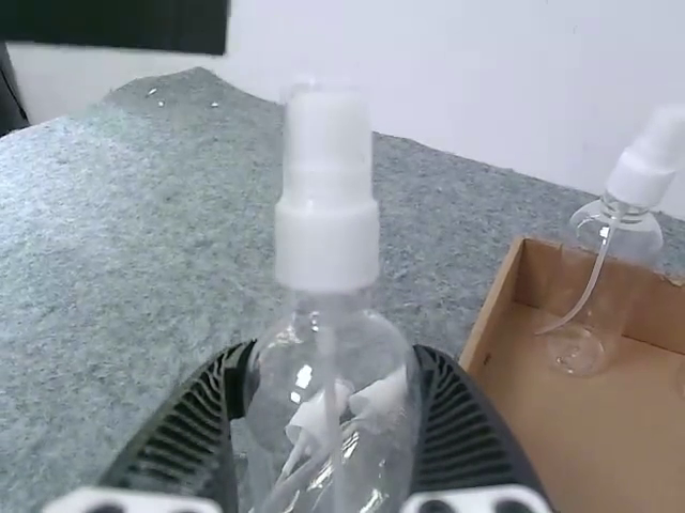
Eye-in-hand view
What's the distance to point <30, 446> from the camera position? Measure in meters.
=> 0.247
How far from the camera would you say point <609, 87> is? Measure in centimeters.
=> 38.3
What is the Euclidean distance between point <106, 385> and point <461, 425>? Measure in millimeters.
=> 243
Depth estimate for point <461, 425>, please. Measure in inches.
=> 3.7
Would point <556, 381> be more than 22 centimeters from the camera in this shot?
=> yes
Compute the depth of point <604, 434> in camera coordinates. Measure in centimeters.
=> 25.5
